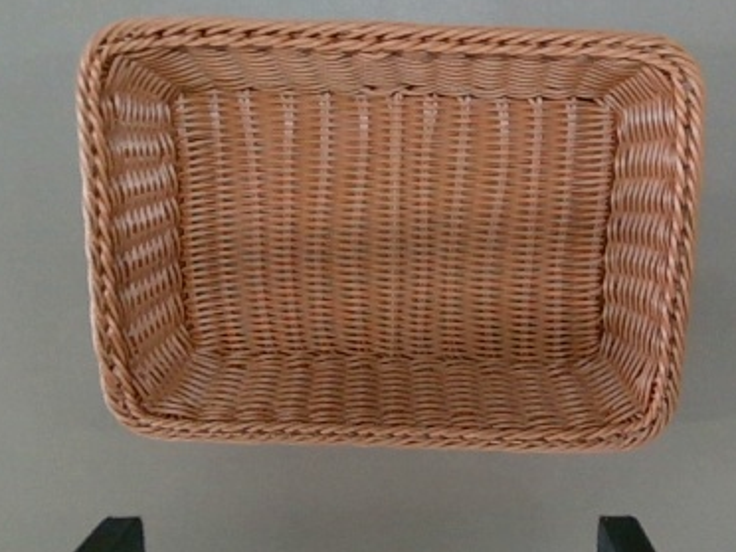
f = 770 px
### How far back from the lens is pixel 295,179? No need to be exact.
49 cm

### How far back from the lens is pixel 588,293? No need to be exact.
49 cm

### How far back from the lens is pixel 378,299? No need to be exact.
50 cm

### How far back from the lens is pixel 54,430? No need to be exact.
55 cm

### How far back from the lens is pixel 119,44? No need to be exact.
41 cm

### How far back from the lens is pixel 341,463? No need to be exact.
54 cm

